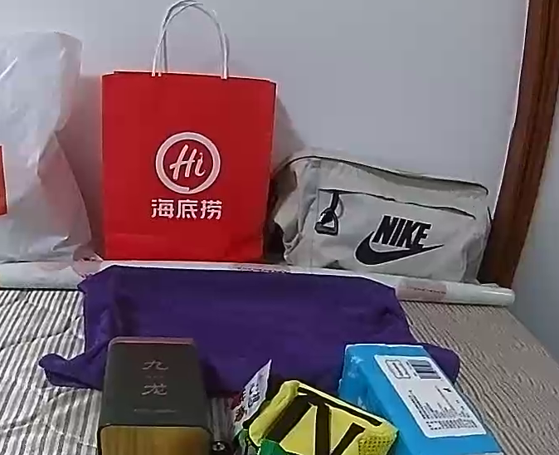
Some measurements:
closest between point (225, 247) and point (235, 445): Point (235, 445).
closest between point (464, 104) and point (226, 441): Point (226, 441).
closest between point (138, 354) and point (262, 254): Point (138, 354).
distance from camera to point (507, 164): 90.8 centimeters.
